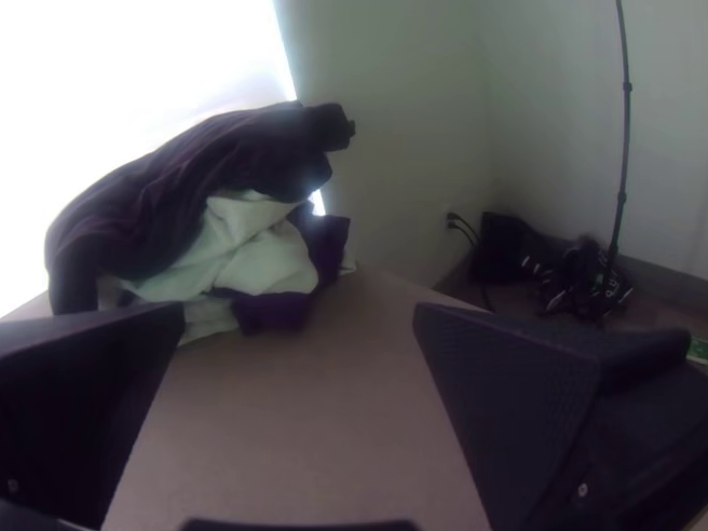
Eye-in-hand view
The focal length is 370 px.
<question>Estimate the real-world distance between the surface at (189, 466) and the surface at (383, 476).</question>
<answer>11.3 cm</answer>
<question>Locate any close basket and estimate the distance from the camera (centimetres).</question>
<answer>no close basket visible</answer>
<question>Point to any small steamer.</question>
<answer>not in this picture</answer>
